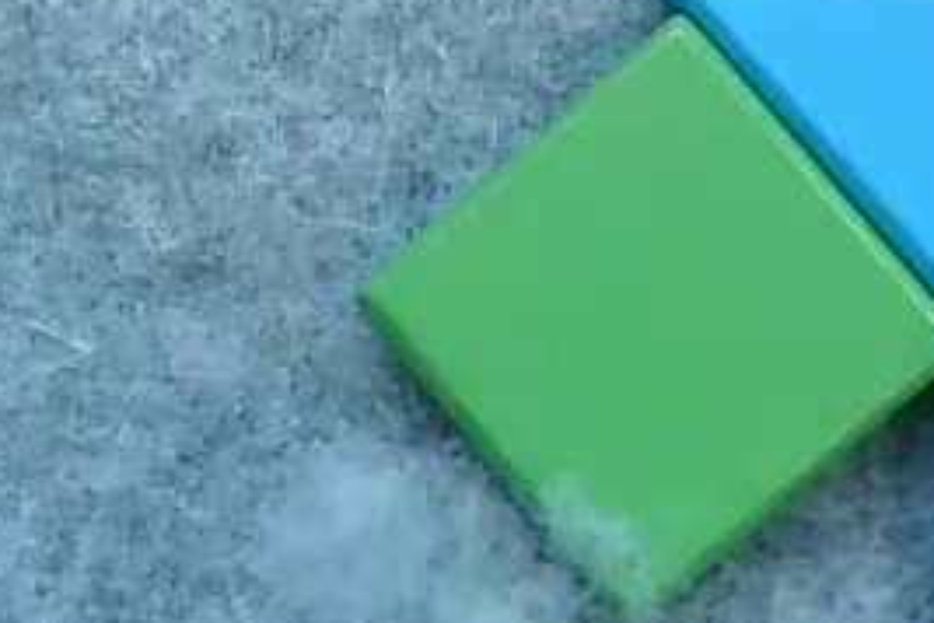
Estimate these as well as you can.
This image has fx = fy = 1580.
Prompt: Is the width of the green square above 20 mm? Return a boolean.
Response: True

Prompt: From the camera, how far is the light blue triangle at (932, 89) in mm?
Response: 121

